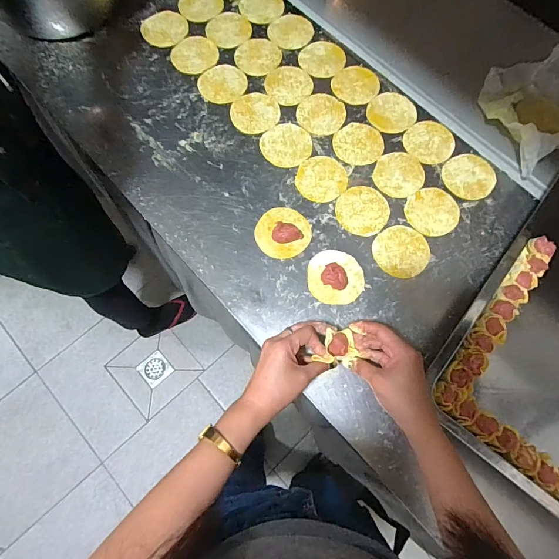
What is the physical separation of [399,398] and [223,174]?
41.4 centimetres

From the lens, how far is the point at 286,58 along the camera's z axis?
0.653 metres

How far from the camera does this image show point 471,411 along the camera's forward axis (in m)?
0.447

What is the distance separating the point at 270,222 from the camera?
55.5 centimetres

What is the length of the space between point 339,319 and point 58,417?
116.7 centimetres

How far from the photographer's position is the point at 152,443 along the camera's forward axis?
122.1 cm

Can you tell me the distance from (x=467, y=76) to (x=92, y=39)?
0.680 metres

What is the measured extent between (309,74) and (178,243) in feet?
1.270

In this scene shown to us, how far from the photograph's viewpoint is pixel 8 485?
1.162 meters

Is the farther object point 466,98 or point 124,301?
point 124,301

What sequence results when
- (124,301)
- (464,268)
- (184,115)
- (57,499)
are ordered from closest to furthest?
(464,268) → (184,115) → (124,301) → (57,499)

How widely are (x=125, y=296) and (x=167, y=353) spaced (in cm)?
32.9

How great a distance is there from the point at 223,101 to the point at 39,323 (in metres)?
1.133

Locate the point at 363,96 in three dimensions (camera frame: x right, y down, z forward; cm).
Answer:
(14.7, -32.0, 62.9)

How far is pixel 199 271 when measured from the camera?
52.8cm

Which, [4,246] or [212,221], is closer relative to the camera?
[212,221]

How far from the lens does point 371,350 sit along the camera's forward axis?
0.456m

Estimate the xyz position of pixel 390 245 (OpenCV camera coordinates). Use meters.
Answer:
(0.169, -0.052, 0.547)

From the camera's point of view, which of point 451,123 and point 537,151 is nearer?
point 537,151

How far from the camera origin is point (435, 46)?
2.206ft

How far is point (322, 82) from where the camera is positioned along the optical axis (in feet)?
2.102

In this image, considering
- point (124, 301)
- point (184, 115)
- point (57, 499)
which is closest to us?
point (184, 115)

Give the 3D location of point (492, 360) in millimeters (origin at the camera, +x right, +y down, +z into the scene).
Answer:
(535, 204, 903)
